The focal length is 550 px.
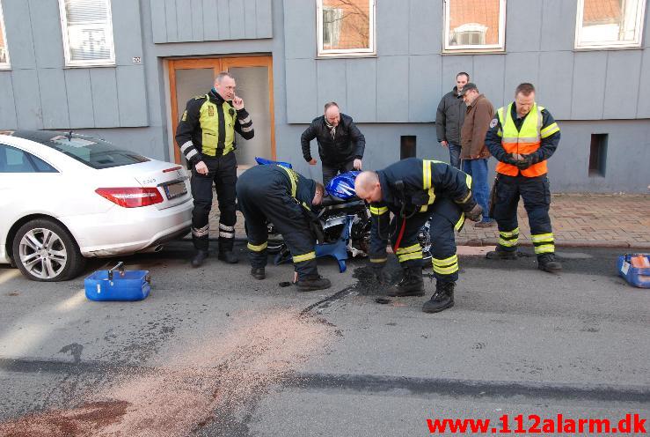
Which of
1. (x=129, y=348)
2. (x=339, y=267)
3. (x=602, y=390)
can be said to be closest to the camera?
(x=602, y=390)

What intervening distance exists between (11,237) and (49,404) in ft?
9.47

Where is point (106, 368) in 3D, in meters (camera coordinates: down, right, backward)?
(1.02, -1.49, -3.74)

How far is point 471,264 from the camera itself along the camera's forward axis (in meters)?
6.07

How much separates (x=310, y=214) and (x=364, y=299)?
0.96 meters

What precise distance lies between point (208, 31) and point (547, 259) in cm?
716

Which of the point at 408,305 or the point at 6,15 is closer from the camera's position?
the point at 408,305

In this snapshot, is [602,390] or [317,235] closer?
[602,390]

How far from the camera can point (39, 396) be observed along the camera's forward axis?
3.38m

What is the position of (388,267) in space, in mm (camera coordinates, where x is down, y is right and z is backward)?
(531, 689, -5965)

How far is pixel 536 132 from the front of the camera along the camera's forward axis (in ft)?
18.6

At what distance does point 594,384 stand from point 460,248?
135 inches

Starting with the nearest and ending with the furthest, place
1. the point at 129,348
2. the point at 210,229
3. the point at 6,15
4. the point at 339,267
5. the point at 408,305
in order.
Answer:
the point at 129,348
the point at 408,305
the point at 339,267
the point at 210,229
the point at 6,15

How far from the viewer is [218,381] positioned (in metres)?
3.54

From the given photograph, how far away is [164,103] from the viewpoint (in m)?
10.5

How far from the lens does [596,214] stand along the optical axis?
8.14 m

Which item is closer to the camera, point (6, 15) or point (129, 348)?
point (129, 348)

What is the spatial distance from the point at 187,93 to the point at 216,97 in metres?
4.84

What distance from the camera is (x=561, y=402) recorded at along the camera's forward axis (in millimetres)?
3213

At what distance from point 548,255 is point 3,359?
499 centimetres

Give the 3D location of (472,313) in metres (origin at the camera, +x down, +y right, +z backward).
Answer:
(0.79, 1.24, -4.61)

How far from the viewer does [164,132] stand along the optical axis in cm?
1055

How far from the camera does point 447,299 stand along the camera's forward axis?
15.4ft
